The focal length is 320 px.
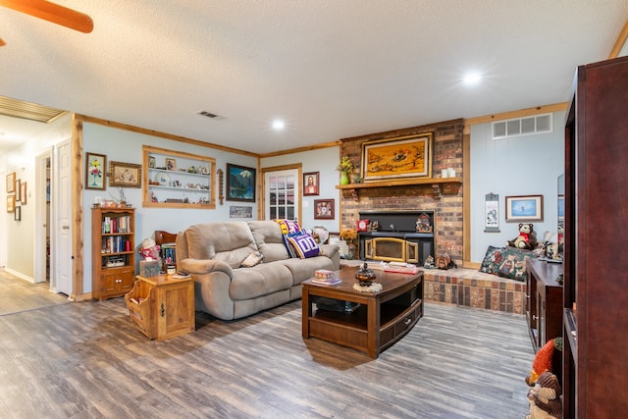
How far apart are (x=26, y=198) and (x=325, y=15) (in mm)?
6155

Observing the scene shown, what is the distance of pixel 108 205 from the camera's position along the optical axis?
4.32m

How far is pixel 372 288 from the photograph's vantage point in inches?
99.5

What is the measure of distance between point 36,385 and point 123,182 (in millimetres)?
3226

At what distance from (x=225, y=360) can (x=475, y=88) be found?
359 cm

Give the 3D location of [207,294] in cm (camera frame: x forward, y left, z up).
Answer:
(309, 103, -83)

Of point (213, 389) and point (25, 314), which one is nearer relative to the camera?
point (213, 389)

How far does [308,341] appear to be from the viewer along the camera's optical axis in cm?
274

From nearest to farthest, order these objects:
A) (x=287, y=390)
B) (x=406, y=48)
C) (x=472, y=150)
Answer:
(x=287, y=390) → (x=406, y=48) → (x=472, y=150)

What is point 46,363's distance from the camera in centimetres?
236

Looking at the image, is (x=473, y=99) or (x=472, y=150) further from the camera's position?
(x=472, y=150)

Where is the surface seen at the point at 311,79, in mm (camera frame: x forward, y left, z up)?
(3170, 24, 1293)

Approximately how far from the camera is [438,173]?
4.73 meters

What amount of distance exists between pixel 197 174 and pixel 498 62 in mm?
4854

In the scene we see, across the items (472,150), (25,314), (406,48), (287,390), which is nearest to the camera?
(287,390)

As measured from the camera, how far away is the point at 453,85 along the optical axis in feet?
11.0

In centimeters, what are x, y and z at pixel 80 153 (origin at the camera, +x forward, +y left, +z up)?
(424, 311, 75)

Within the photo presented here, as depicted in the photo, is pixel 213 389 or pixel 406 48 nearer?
pixel 213 389

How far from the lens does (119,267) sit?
173 inches

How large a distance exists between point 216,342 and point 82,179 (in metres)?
3.13

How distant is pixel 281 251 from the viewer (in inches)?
171

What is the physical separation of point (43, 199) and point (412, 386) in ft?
19.8

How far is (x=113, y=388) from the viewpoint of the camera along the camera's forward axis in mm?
2002
